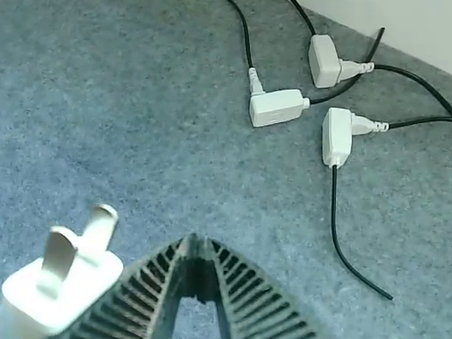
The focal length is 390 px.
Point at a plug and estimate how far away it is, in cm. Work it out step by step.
Location: (330, 70)
Edge pixels: (329, 36), (345, 79)
Size in the image = sqrt((345 - 329)**2 + (79 - 36)**2) = 46 px
True size ~ 4.8 cm
Distance = focal length * true size / size in the image = 390 * 4.8 / 46 = 40.7 cm
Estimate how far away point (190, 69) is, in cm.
42.6
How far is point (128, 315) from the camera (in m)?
0.089
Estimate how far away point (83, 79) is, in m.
0.423
